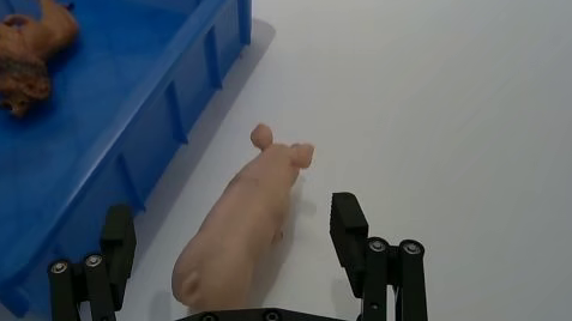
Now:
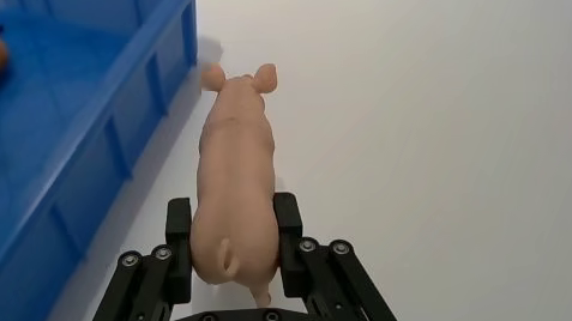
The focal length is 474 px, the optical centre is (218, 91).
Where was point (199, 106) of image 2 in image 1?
[250, 81]
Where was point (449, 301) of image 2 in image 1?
[479, 273]
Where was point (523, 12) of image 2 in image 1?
out of view
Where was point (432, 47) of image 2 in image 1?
[483, 36]
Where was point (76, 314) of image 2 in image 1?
[133, 255]
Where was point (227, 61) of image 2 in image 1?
[278, 42]
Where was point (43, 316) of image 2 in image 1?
hidden
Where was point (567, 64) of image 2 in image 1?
out of view
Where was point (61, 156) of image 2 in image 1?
[129, 112]
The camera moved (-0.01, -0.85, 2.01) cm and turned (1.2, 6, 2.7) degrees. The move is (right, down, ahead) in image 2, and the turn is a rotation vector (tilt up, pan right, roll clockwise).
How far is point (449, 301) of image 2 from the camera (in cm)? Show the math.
In image 1: (479, 273)
Lens distortion: small
Corrected for the turn = (479, 273) rotated by (-1.2, -6, -2.7) degrees = (427, 264)
Disparity in y = 264 - 301 = -37 px
Pixels from centre = 264 - 91 = 173 px
Depth = (focal length × move down - pixels from centre × move ahead) / disparity = (474 × (-0.85) - 173 × 2.01) / (-37) = (-402.9 - 347.73) / (-37) = -750.63 / (-37) = 20.3 cm
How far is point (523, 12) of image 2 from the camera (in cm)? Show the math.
In image 1: out of view, so can't triangulate
Depth by eye ≈ 34.1 cm
